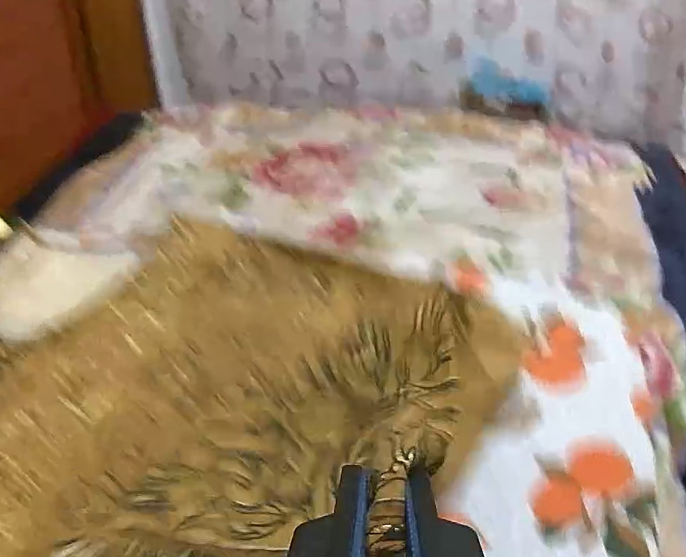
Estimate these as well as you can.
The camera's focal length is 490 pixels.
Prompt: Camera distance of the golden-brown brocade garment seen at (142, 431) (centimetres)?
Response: about 18.6 cm

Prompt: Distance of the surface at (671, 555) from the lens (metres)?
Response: about 0.335 m

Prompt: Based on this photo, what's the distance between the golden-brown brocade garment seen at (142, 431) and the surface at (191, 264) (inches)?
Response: about 4.2 in

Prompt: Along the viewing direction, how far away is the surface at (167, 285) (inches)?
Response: about 10.2 in

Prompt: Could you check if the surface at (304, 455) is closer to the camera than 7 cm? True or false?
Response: false

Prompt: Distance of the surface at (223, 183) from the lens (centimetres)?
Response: about 104.6 cm

